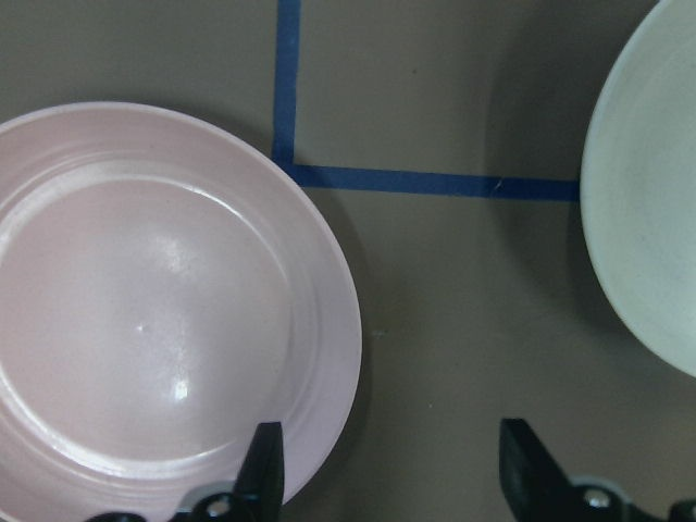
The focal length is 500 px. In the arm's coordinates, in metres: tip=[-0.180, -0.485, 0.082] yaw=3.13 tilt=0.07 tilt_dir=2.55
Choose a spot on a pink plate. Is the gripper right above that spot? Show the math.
Pink plate: pixel (179, 303)
Spot straight below the gripper: (366, 351)
Gap right in the picture ≈ -0.087 m
Gap up in the picture ≈ 0.028 m
Picture right, in the arm's axes = (cos(yaw), sin(yaw)) = (cos(3.13), sin(3.13)) = (-1.000, 0.012)
Picture up, in the arm's axes = (-sin(yaw), cos(yaw)) = (-0.012, -1.000)
Move = gap right × picture right + gap up × picture up = -0.087 × (-1.000, 0.012) + 0.028 × (-0.012, -1.000) = (0.087, -0.029) m
Goal = tip + move = (-0.180, -0.485) + (0.087, -0.029) = (-0.093, -0.514) m
Length of the move = √(0.087² + (-0.029)²) = 0.092 m
Lined up (within 0.02 m)? 0.092 ≥ 0.02, so no
